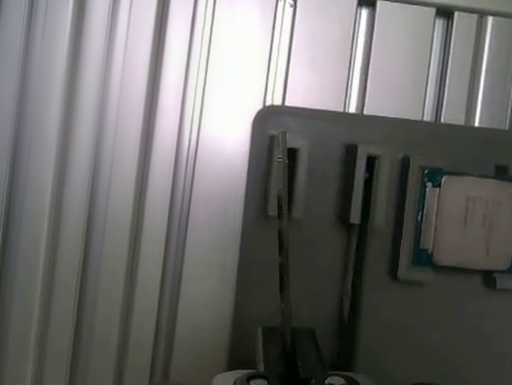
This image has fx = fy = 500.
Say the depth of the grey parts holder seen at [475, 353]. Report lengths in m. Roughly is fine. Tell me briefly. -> That's 0.26 m.
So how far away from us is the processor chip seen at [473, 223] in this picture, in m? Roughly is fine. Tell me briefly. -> I'd estimate 0.24 m.
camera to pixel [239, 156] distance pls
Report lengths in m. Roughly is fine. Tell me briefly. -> Depth: 0.24 m.
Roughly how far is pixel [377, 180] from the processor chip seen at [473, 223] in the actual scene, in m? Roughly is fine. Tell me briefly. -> Just about 0.05 m.
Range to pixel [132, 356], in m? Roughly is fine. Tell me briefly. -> 0.25 m from the camera.
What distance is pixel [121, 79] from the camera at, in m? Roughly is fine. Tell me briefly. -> Its depth is about 0.24 m.
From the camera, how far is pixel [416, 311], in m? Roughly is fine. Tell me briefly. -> 0.25 m.
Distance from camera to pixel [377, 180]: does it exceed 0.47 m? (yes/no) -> no
